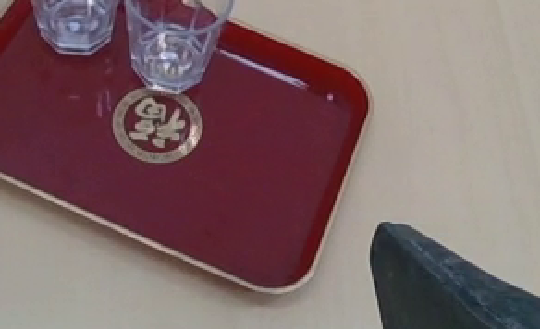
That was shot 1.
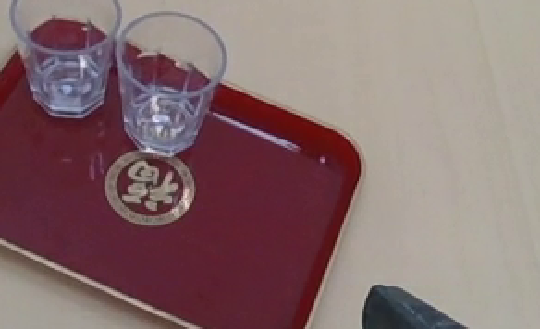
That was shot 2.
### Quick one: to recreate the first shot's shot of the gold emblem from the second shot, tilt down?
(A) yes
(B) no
(A) yes

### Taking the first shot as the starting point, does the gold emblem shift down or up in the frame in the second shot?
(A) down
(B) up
(A) down

